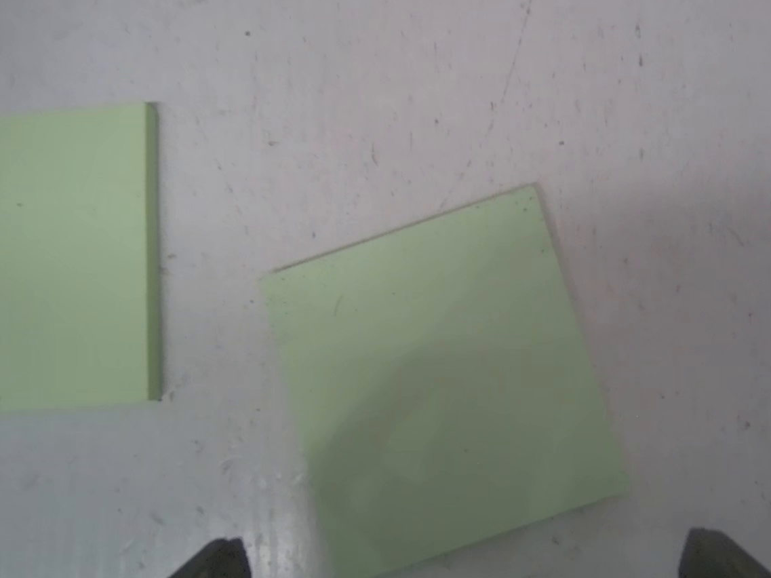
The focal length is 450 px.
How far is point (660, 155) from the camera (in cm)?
12.5
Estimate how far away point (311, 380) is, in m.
0.121
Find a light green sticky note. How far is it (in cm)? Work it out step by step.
Position in the image: (15, 216)
Edges: (8, 117), (13, 409)
Size in the image = sqrt((13 - 8)**2 + (409 - 117)**2) = 292 px
Real size ~ 7.5 cm
Distance from the camera = focal length * real size / size in the image = 450 * 7.5 / 292 = 11.6 cm
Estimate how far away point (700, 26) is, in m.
0.127
